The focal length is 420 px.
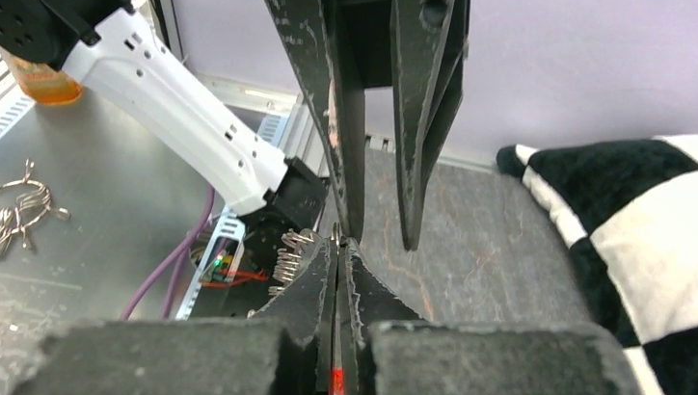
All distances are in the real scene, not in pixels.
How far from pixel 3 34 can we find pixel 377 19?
289mm

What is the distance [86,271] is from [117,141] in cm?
21.2

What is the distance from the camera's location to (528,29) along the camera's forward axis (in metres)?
0.569

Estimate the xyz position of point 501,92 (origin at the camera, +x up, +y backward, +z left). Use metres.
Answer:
(0.162, -0.649, -0.237)

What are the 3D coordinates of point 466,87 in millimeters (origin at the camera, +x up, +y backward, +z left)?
(172, -650, -182)

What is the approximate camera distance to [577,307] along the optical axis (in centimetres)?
54.0

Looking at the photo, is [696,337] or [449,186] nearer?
[696,337]

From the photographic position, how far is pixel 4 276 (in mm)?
459

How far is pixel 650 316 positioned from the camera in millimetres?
453

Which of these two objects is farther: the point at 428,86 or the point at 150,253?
the point at 150,253

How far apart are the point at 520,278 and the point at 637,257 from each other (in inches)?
5.32

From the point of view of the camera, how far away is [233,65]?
2.268 feet

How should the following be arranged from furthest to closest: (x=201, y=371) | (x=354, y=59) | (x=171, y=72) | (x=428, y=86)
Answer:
(x=171, y=72)
(x=354, y=59)
(x=428, y=86)
(x=201, y=371)

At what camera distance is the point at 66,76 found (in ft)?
1.977

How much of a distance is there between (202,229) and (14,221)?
22.2 cm

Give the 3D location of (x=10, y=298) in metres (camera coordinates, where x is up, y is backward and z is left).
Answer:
(-0.110, -0.445, 0.370)

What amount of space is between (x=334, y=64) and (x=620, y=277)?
0.503 meters

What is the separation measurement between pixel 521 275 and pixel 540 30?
0.333 metres

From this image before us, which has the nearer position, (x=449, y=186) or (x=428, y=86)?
(x=428, y=86)

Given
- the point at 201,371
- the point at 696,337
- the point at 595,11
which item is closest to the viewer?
the point at 201,371

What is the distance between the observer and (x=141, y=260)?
49.3 cm

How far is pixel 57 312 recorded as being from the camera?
1.455 ft

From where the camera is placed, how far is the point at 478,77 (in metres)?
0.635
